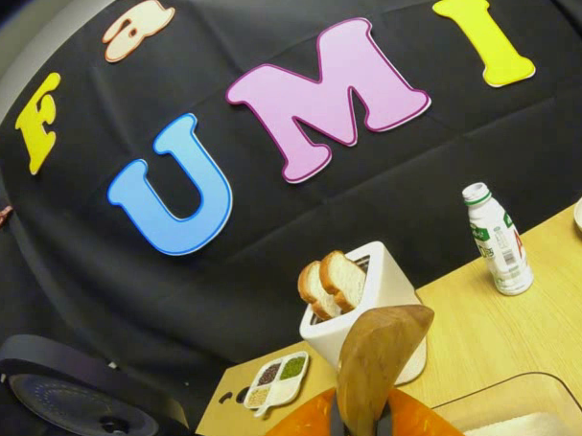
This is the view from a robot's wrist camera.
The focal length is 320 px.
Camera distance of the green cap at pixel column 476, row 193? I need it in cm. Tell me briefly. I'd say 37.0 cm.
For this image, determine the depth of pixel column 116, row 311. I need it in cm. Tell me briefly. Pixel column 116, row 311 sits about 73.9 cm away.
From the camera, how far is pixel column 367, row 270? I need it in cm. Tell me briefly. 43.1 cm or so.
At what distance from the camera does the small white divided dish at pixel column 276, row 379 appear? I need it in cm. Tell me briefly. I'd estimate 54.3 cm.
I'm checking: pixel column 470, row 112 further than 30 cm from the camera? Yep
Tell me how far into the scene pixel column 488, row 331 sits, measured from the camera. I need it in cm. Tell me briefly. About 35.8 cm from the camera.
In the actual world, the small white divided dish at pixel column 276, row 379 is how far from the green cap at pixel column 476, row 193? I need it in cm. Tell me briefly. About 53.5 cm.
